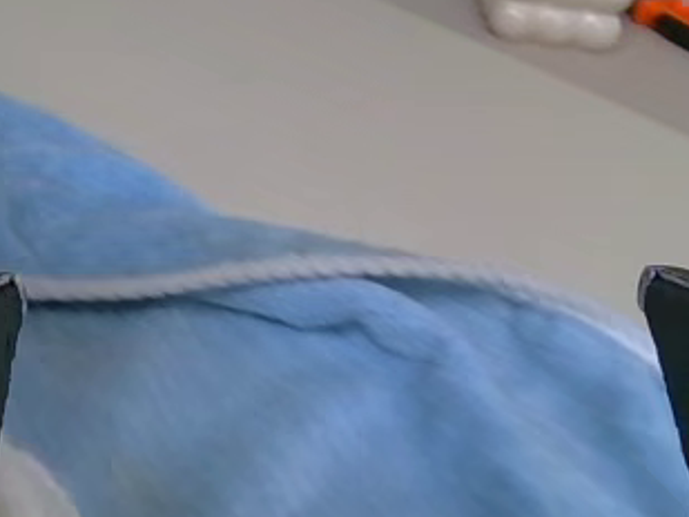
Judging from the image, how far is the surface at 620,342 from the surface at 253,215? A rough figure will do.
15 centimetres
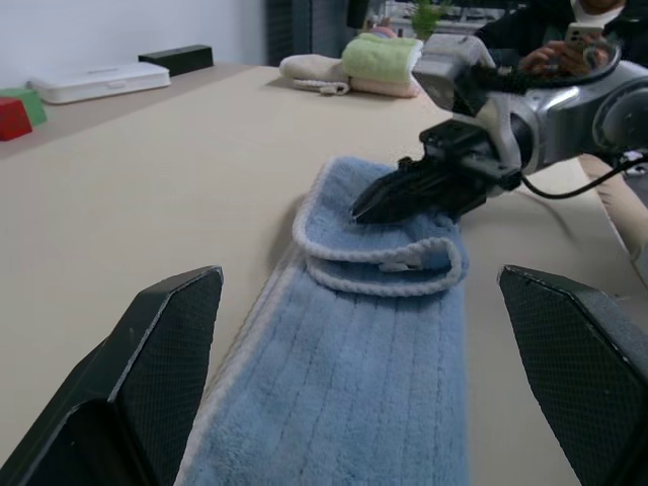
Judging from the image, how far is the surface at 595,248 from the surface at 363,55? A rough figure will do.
49 centimetres
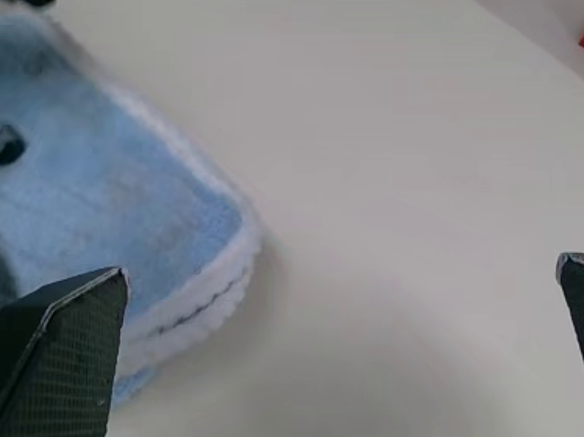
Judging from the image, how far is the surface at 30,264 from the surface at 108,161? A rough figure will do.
5 centimetres
